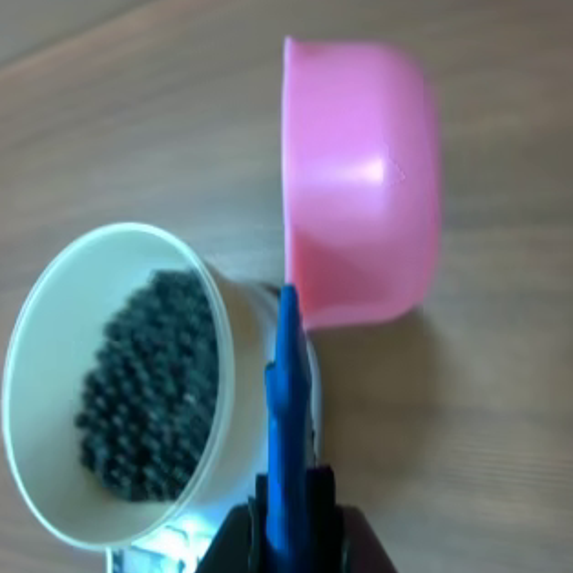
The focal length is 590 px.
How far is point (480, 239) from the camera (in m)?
0.316
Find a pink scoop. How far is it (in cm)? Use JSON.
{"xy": [362, 143], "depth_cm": 13.0}
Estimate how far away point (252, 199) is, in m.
0.403
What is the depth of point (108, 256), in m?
0.339
